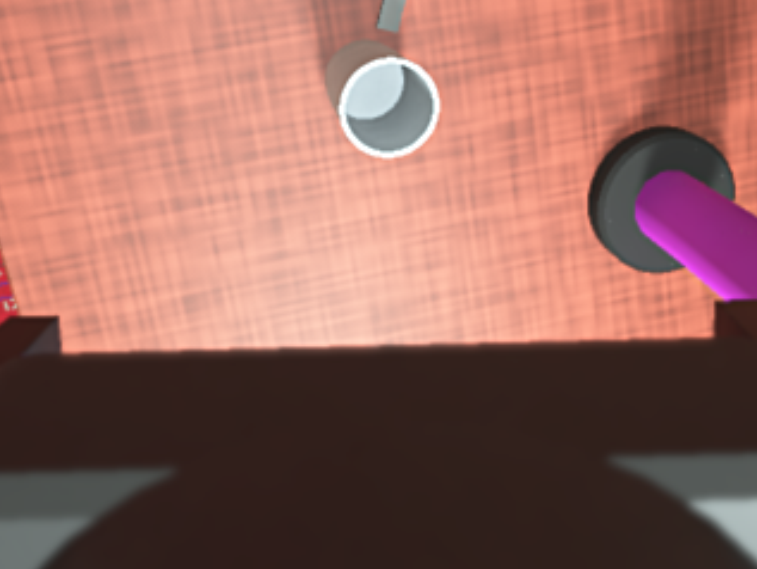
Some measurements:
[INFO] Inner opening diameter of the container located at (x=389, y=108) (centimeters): 4.6 centimeters
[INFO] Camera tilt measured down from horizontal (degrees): 65°
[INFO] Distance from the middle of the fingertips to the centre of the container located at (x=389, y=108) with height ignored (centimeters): 7.5 centimeters
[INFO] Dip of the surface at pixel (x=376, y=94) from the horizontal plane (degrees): 0°
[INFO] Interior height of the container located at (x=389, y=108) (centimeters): 6.9 centimeters
